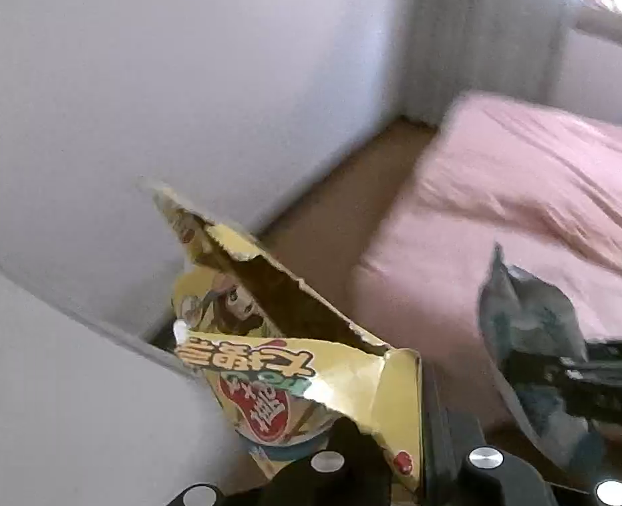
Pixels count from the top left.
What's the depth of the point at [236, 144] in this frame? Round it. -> 121cm
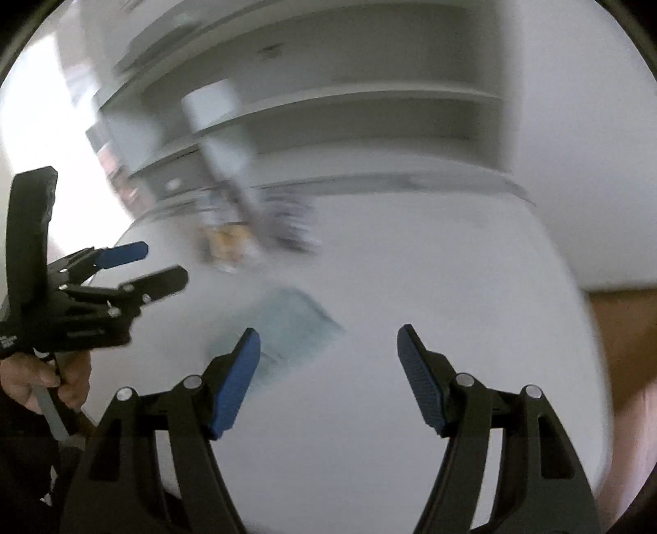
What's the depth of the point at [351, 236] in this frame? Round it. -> 27cm
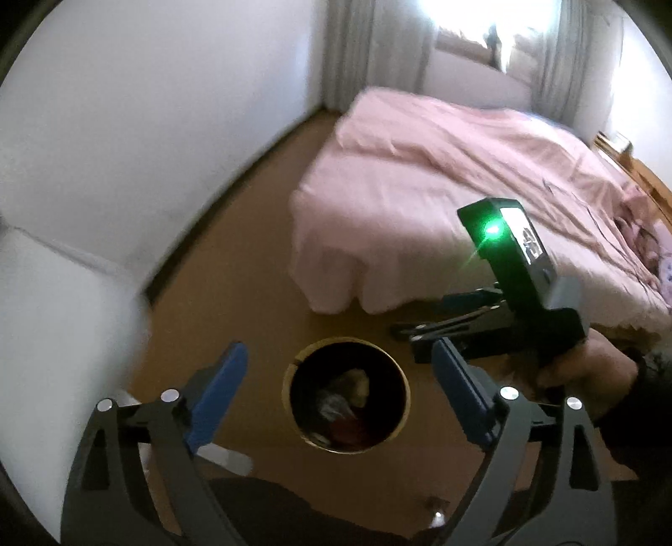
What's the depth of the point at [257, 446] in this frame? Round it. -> 55cm
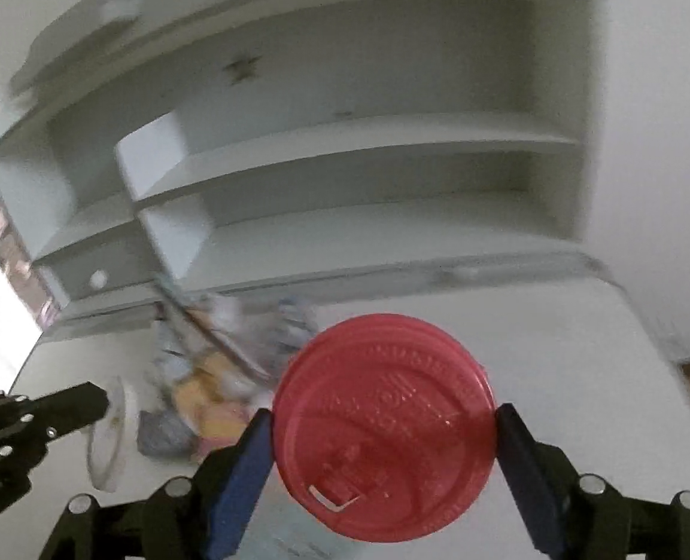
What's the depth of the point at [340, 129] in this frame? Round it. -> 39cm
